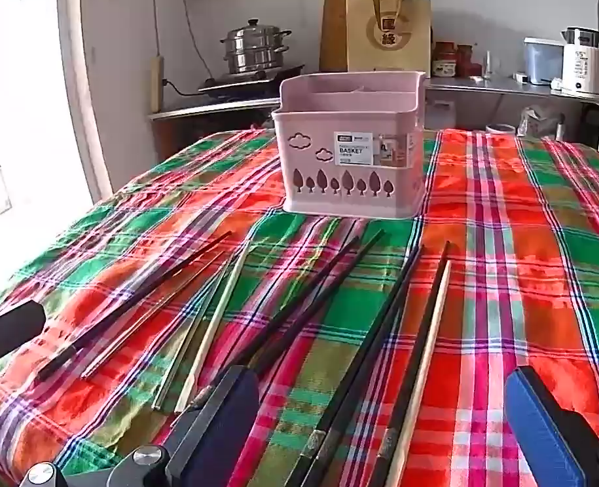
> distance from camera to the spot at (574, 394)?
7.0in
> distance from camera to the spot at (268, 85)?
55.6in
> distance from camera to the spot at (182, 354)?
10.4in
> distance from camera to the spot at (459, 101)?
60.8in
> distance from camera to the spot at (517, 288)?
10.7in
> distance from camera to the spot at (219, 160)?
26.2in
